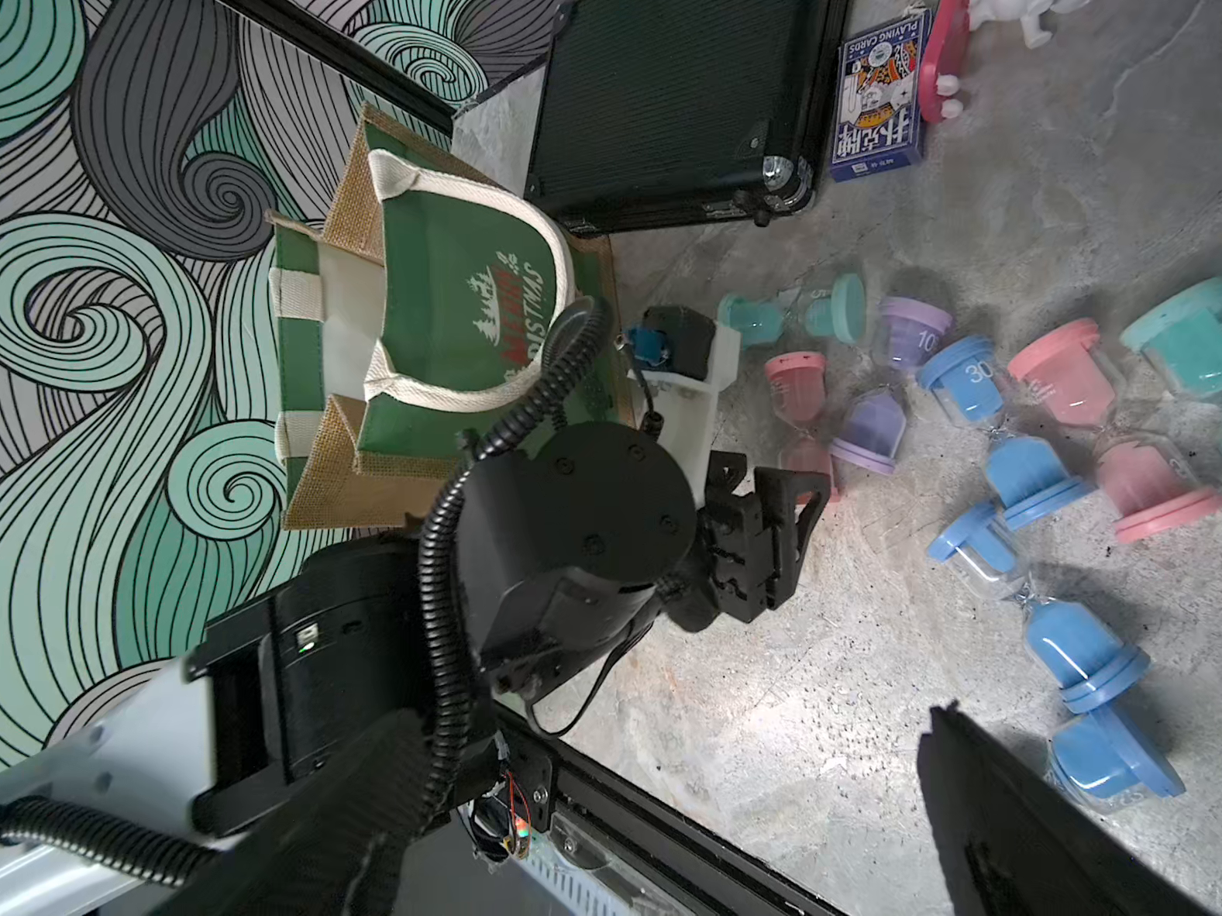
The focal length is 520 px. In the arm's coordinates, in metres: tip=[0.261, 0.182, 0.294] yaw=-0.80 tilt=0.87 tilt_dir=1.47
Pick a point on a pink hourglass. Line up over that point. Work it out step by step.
Pink hourglass: pixel (794, 380)
Going straight down, the gripper lands at: (943, 599)
Error right in the image ≈ -0.079 m
Error up in the image ≈ 0.138 m
Image right, in the arm's axes = (cos(yaw), sin(yaw)) = (cos(-0.80), sin(-0.80)) = (0.697, -0.717)
Image up, in the arm's axes = (-sin(yaw), cos(yaw)) = (0.717, 0.697)
Move = error right × image right + error up × image up = -0.079 × (0.697, -0.717) + 0.138 × (0.717, 0.697) = (0.044, 0.153) m
Target = tip + move = (0.261, 0.182) + (0.044, 0.153) = (0.305, 0.335) m
Distance to move = √(0.044² + 0.153²) = 0.159 m
Already lined up (within 0.02 m)? 0.159 ≥ 0.02, so no
